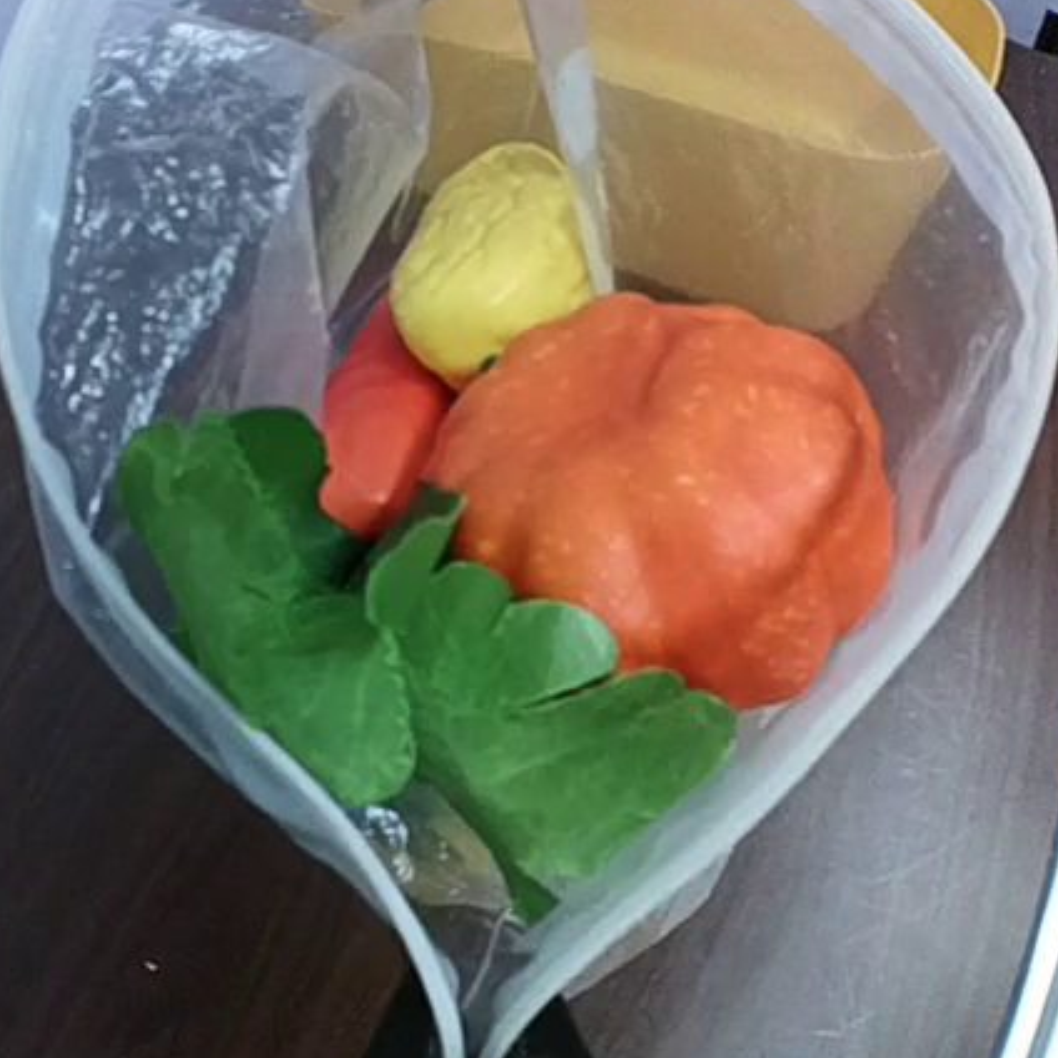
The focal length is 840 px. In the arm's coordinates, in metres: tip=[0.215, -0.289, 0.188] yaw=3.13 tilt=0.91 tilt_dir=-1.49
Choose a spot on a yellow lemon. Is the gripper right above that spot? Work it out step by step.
Yellow lemon: at (490, 268)
Going straight down, the gripper lands at: (538, 967)
Error right in the picture ≈ -0.001 m
Error up in the picture ≈ 0.130 m
Picture right, in the arm's axes = (cos(yaw), sin(yaw)) = (cos(3.13), sin(3.13)) = (-1.000, 0.012)
Picture up, in the arm's axes = (-sin(yaw), cos(yaw)) = (-0.012, -1.000)
Move = error right * picture right + error up * picture up = -0.001 * (-1.000, 0.012) + 0.130 * (-0.012, -1.000) = (-0.001, -0.130) m
Goal = tip + move = (0.215, -0.289) + (-0.001, -0.130) = (0.214, -0.419) m
Distance to move = sqrt((-0.001)^2 + (-0.130)^2) = 0.130 m
Lined up (within 0.02 m)? 0.130 >= 0.02, so no
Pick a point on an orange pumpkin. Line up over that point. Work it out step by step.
Orange pumpkin: at (662, 465)
Going straight down, the gripper lands at: (538, 967)
Error right in the picture ≈ 0.025 m
Error up in the picture ≈ 0.064 m
Picture right, in the arm's axes = (cos(yaw), sin(yaw)) = (cos(3.13), sin(3.13)) = (-1.000, 0.012)
Picture up, in the arm's axes = (-sin(yaw), cos(yaw)) = (-0.012, -1.000)
Move = error right * picture right + error up * picture up = 0.025 * (-1.000, 0.012) + 0.064 * (-0.012, -1.000) = (-0.026, -0.064) m
Goal = tip + move = (0.215, -0.289) + (-0.026, -0.064) = (0.189, -0.353) m
Distance to move = sqrt((-0.026)^2 + (-0.064)^2) = 0.069 m
Already lined up (within 0.02 m)? 0.069 >= 0.02, so no
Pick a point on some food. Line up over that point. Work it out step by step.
Food: at (385, 405)
Going straight down, the gripper lands at: (538, 967)
Error right in the picture ≈ -0.022 m
Error up in the picture ≈ 0.103 m
Picture right, in the arm's axes = (cos(yaw), sin(yaw)) = (cos(3.13), sin(3.13)) = (-1.000, 0.012)
Picture up, in the arm's axes = (-sin(yaw), cos(yaw)) = (-0.012, -1.000)
Move = error right * picture right + error up * picture up = -0.022 * (-1.000, 0.012) + 0.103 * (-0.012, -1.000) = (0.021, -0.103) m
Goal = tip + move = (0.215, -0.289) + (0.021, -0.103) = (0.236, -0.392) m
Distance to move = sqrt(0.021^2 + (-0.103)^2) = 0.105 m
Already lined up (within 0.02 m)? 0.105 >= 0.02, so no
